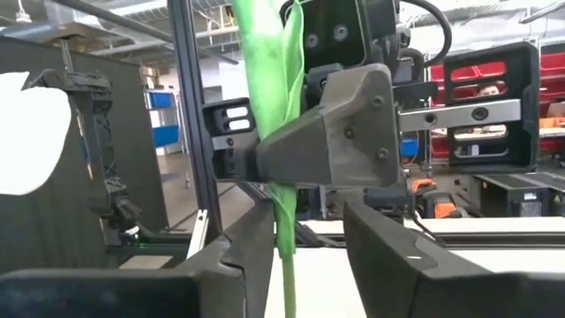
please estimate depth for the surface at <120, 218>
25.3 in
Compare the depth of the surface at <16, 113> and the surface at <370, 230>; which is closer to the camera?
the surface at <370, 230>
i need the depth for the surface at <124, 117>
97.5 in
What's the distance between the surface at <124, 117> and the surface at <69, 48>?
25.7 in
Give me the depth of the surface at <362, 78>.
5.1 in
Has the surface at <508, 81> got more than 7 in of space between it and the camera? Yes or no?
no
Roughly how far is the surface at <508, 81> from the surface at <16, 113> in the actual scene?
7.9 in
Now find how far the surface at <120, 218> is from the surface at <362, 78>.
26.6 in
